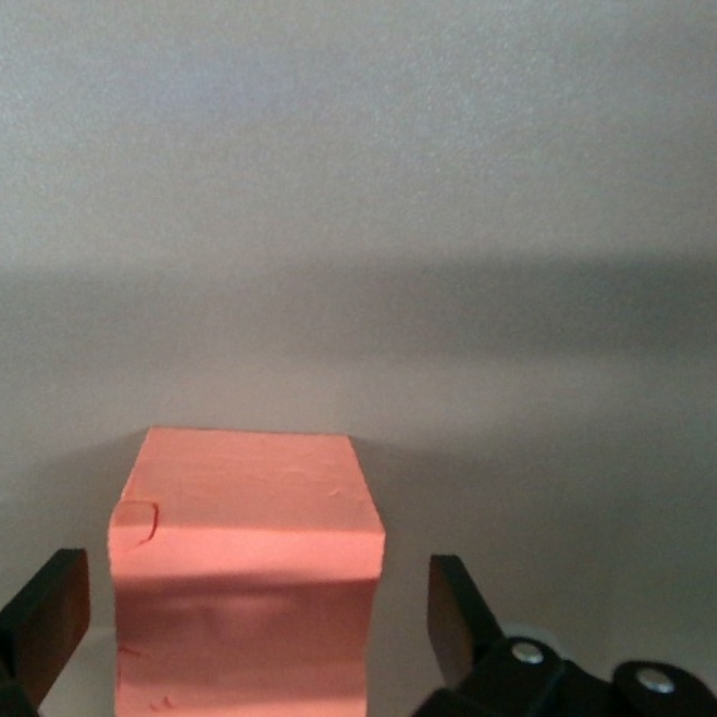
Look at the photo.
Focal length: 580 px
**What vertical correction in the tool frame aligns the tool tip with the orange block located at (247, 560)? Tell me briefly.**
You need 2.3cm up.

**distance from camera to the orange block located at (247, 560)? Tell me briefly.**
The camera is 12.7cm from the orange block located at (247, 560).

